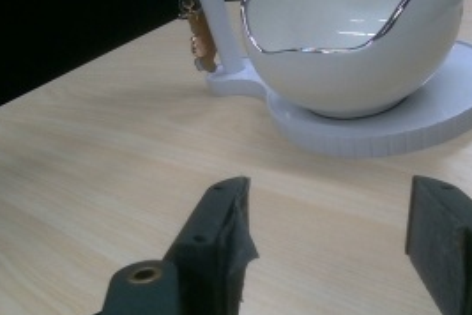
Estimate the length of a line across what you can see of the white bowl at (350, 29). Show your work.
True size ≈ 11.7 cm
Edge pixels: (246, 43), (453, 43)
Apparent size = 453 - 246 = 207 px
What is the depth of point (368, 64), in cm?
19.9
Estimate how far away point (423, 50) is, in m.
0.203
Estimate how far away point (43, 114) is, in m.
0.414
